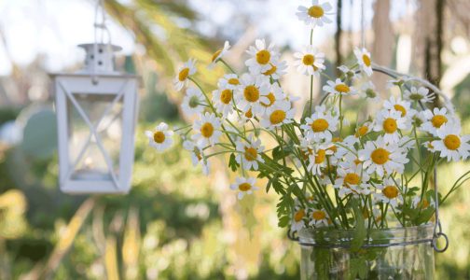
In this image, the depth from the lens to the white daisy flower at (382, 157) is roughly 63.5 cm.
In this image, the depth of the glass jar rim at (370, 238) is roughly 65.6 cm.
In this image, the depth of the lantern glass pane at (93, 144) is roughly 91.5 cm.
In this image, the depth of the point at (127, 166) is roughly 88.0 cm.
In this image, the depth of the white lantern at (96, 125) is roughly 89.9 cm.
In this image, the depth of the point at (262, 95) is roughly 64.8 cm.
